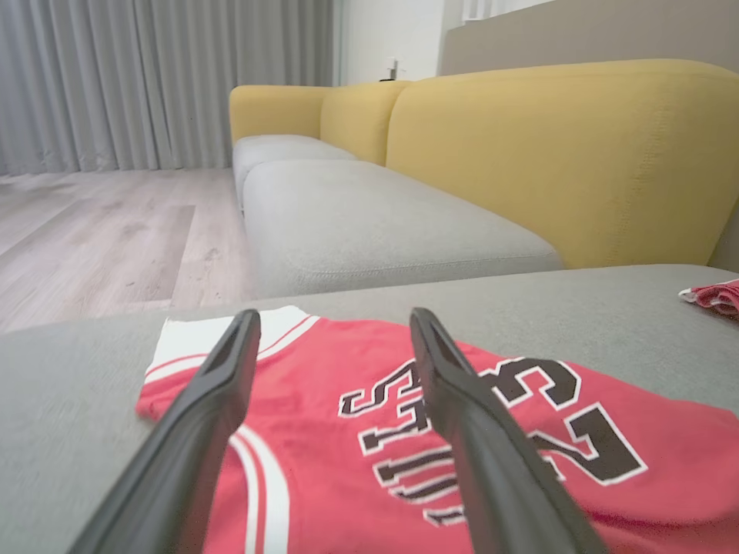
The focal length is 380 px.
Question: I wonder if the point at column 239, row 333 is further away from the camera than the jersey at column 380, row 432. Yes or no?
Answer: No

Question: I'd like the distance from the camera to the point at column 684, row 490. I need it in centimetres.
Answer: 20.6

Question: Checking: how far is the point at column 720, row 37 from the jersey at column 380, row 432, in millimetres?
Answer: 1089

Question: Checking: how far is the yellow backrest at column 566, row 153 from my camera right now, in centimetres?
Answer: 80.2

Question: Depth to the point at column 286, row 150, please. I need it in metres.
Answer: 1.805

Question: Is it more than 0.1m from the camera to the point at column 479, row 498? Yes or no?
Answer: No

